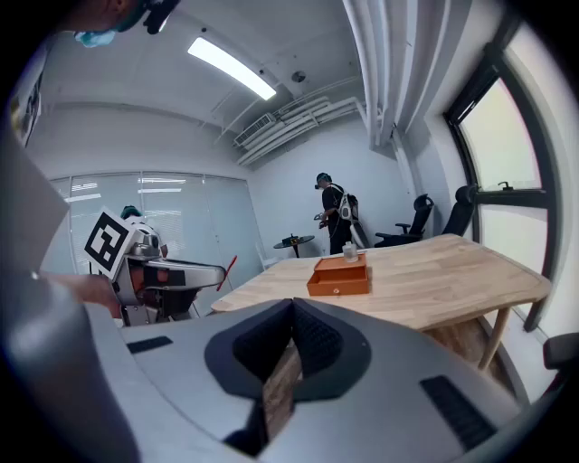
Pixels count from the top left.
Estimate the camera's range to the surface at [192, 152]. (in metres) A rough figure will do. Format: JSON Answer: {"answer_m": 2.0}
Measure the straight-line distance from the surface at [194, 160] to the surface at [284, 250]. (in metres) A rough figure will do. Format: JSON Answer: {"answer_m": 2.6}
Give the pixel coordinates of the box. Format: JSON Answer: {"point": [338, 276]}
